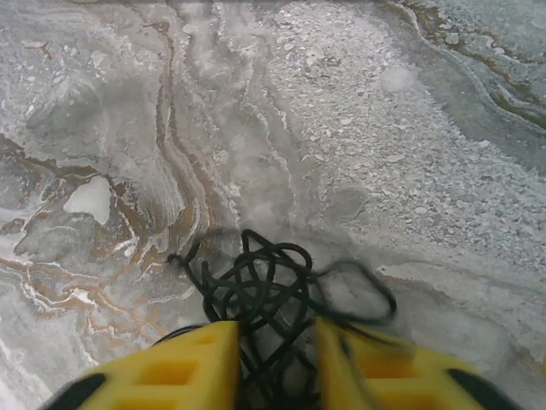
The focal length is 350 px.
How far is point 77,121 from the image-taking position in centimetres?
15.0

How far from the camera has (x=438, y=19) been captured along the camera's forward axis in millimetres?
138

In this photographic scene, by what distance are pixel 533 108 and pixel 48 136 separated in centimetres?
19.1

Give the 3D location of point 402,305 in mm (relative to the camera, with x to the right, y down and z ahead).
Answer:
(38, 30, 101)

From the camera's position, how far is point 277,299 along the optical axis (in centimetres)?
10.6

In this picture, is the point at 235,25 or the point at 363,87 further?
the point at 235,25

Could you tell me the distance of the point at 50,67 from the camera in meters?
0.17

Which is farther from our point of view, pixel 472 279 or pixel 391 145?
pixel 391 145

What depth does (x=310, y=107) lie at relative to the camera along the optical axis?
0.434ft

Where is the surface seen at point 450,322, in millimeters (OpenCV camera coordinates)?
(50, 33, 97)

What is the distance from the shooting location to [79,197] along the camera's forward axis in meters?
0.13

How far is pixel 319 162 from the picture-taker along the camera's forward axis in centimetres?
12.3

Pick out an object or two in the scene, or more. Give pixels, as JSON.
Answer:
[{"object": "black cable", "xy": [262, 289]}]

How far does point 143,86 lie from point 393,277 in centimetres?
12.9

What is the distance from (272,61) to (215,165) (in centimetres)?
5.3

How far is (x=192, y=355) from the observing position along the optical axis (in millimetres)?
72

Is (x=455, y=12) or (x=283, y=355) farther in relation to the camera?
(x=455, y=12)

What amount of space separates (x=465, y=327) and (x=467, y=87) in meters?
0.08
